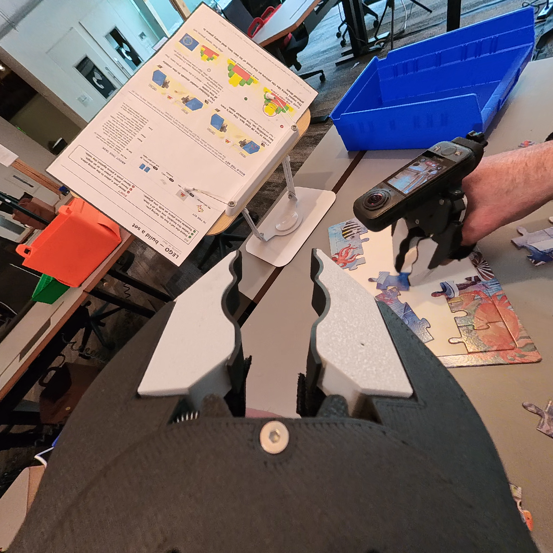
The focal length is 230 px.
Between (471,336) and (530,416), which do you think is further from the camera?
(471,336)

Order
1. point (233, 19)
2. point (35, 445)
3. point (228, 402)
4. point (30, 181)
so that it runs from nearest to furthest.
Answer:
point (228, 402) → point (35, 445) → point (233, 19) → point (30, 181)

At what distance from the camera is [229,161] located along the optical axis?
0.431 metres

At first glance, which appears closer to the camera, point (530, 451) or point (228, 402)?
point (530, 451)

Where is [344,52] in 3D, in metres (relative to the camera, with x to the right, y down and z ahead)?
(0.791, -2.591, 2.684)

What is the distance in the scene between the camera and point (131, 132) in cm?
41.6

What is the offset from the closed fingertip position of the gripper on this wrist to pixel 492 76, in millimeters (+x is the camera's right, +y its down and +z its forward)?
(435, -388, 316)

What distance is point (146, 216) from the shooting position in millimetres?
407

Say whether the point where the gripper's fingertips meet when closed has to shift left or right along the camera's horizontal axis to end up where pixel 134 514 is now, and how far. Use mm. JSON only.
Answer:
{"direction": "left", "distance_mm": 24}

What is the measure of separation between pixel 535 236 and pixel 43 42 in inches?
293.98

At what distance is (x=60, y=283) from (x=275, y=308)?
166.9 centimetres

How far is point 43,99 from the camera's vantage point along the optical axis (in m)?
4.992

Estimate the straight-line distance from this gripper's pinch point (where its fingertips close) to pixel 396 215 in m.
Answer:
0.156

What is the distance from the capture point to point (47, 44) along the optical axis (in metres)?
4.329

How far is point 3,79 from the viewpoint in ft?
15.307

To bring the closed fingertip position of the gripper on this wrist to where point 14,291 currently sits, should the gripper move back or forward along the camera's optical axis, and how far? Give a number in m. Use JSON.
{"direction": "forward", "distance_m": 1.764}

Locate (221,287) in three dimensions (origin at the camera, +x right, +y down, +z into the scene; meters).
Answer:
(-0.024, 0.005, 0.100)

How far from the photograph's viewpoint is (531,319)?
274 mm

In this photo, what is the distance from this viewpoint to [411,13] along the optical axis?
7.971 feet

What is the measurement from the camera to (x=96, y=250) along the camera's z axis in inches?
53.04

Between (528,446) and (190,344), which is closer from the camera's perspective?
(190,344)

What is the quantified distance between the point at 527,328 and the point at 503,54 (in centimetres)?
52.1

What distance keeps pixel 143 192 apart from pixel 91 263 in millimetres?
1289

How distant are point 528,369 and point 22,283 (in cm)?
290.9

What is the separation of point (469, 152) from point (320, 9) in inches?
94.86

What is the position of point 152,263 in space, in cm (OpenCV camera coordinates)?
(-139.7, -14.2, 262.1)

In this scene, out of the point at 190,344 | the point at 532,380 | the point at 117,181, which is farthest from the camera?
the point at 117,181
